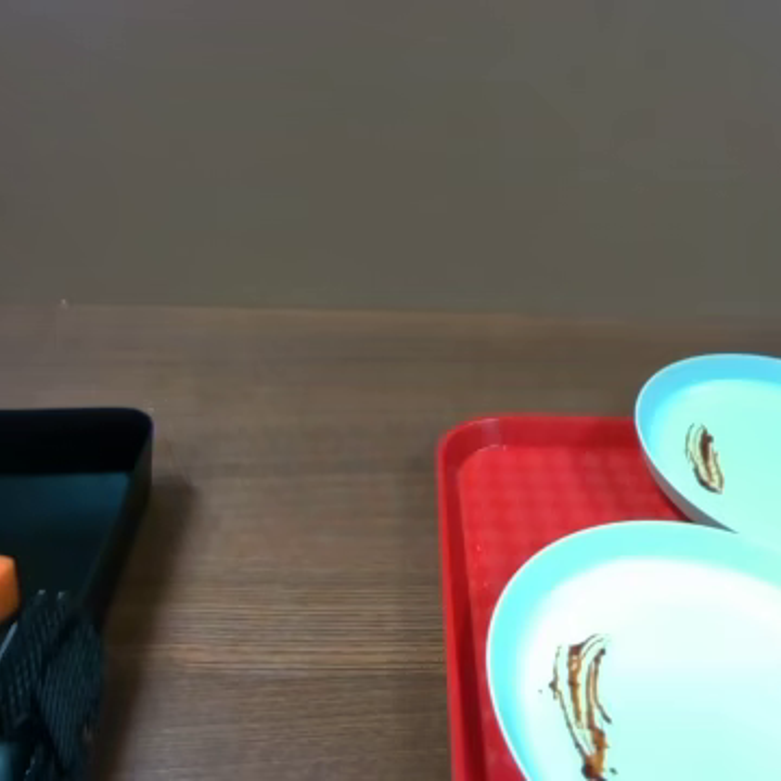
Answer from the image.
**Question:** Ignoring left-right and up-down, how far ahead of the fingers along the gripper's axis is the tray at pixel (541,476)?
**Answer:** Around 266 mm.

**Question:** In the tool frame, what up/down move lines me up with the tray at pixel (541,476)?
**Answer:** 145 mm down.

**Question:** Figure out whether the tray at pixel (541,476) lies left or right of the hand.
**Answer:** Right.

